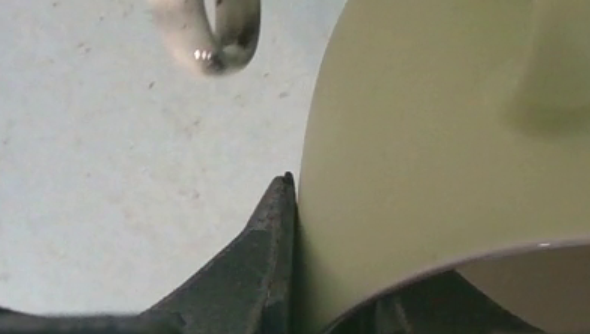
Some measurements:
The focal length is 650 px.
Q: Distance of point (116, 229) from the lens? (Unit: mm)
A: 333
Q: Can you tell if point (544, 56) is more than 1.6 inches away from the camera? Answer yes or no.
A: Yes.
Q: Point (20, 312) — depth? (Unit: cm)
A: 38.7
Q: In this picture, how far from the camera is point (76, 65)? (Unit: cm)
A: 29.3
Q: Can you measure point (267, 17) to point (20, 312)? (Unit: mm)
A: 241
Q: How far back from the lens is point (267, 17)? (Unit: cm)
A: 25.6
